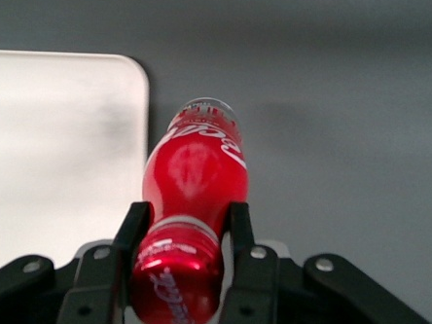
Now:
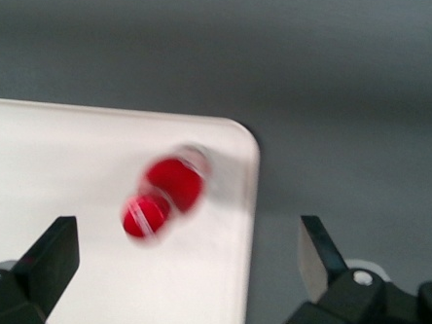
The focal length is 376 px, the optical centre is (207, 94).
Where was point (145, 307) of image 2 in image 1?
[63, 240]
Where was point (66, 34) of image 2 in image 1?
out of view
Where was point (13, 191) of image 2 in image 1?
out of view
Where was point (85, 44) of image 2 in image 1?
out of view
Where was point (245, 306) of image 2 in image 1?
hidden
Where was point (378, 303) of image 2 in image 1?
on the gripper
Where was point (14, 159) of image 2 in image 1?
out of view
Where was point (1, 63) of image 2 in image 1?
out of view
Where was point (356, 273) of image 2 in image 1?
on the gripper
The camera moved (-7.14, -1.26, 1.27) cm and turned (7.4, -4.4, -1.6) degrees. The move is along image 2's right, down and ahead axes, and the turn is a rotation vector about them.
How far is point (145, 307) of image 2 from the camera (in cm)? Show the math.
Same point in image 1: (63, 240)
Lens distortion: small
With the camera's turn undone = (63, 240) rotated by (-7.4, 4.4, 1.6) degrees = (83, 290)
Parallax in x = 83 - 145 = -62 px
Pixels from centre = 83 - 207 = -124 px
Depth = (focal length · move right - pixels from centre · move ahead) / parallax = (376 · (-7.14) - (-124) · 1.27) / (-62) = (-2684.64 - (-157.48)) / (-62) = -2527.16 / (-62) = 40.8 cm
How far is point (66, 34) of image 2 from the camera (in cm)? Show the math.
Same point in image 1: out of view, so can't triangulate
Depth by eye ≈ 42.1 cm
